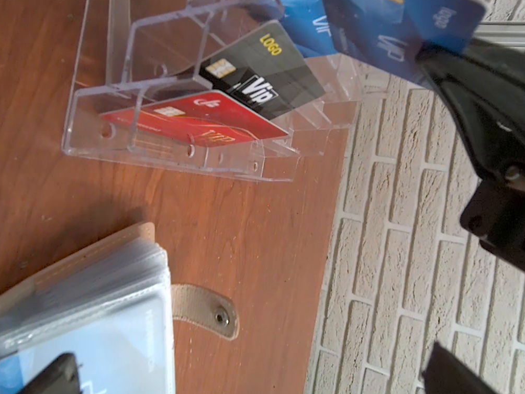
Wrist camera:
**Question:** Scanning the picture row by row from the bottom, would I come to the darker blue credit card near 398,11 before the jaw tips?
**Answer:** No.

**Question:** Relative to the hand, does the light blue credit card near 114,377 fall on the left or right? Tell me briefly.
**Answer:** The light blue credit card near 114,377? left.

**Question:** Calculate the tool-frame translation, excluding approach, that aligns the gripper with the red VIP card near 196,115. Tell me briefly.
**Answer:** Move the gripper 25 mm left and 37 mm up.

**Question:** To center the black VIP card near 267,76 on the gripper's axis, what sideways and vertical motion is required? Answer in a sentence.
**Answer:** It's 5 mm right and 50 mm up in the gripper's frame.

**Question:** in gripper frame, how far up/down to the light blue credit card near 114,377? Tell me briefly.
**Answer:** Move the gripper 37 mm down.

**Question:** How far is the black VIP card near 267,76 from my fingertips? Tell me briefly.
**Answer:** Distance is 100 mm.

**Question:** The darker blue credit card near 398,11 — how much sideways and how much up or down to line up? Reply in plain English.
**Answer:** Needs 54 mm right and 75 mm up to point at the darker blue credit card near 398,11.

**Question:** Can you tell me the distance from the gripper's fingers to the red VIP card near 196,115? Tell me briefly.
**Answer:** Looks like 91 mm.

